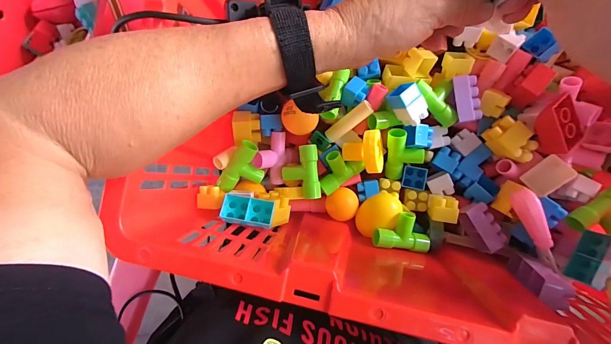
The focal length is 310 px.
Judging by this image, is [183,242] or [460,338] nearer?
[460,338]

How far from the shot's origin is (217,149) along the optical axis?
1.067 feet

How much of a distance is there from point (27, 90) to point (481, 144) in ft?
1.21

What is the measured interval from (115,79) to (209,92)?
0.05 metres

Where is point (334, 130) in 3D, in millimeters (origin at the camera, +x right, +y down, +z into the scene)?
(32, -45, 337)

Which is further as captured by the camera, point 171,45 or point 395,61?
point 395,61

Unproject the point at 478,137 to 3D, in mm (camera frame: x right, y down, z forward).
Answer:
(182, -36, 325)

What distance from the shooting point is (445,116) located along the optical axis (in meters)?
0.32

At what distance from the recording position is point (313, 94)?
245 mm

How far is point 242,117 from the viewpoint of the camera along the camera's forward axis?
326 mm

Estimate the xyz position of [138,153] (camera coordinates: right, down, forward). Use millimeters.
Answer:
(-102, -11, 188)

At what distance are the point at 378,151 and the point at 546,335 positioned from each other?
0.19 metres

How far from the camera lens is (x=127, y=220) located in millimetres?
235

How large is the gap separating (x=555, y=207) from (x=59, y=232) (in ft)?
1.24

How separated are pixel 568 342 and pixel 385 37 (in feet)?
0.74

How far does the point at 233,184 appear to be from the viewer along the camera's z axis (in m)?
0.33

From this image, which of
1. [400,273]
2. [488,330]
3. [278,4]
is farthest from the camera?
[400,273]

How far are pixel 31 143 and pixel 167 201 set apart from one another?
0.13 m

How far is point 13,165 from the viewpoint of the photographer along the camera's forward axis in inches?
6.01

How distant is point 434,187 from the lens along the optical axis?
332mm

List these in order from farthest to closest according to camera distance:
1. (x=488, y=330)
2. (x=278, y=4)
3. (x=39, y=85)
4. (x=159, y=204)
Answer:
(x=159, y=204) > (x=278, y=4) > (x=488, y=330) > (x=39, y=85)

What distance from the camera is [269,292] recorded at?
0.22m

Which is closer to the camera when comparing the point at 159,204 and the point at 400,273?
the point at 159,204
